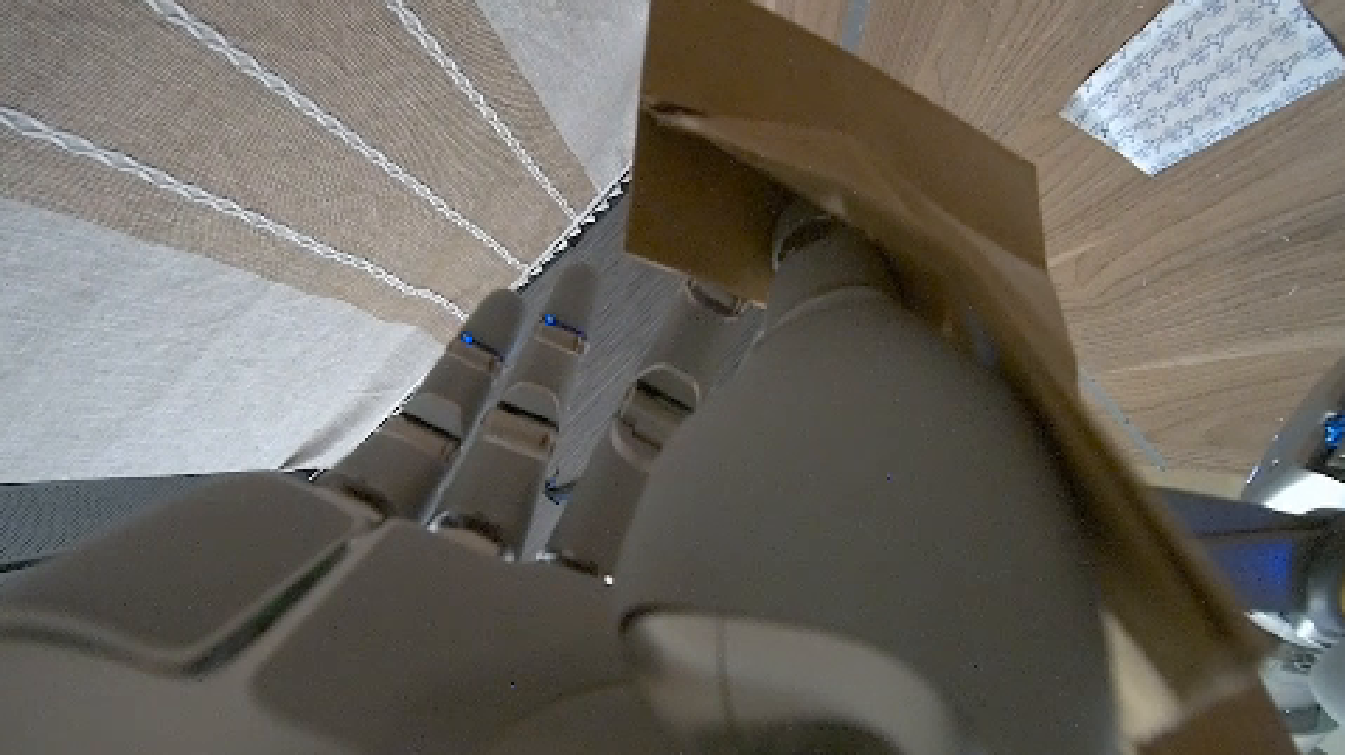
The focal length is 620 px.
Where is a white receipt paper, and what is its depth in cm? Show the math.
Position in the image: (1208, 60)
Edges: (1152, 24), (1242, 128)
Apparent size = √((1242 − 1152)² + (128 − 24)²) = 138 px
Physical size ≈ 6.3 cm
Distance = focal length × physical size ÷ apparent size = 620 × 6.3 ÷ 138 = 28.3 cm
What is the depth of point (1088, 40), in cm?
33.9
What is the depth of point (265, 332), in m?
0.678
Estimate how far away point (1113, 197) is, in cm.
40.2
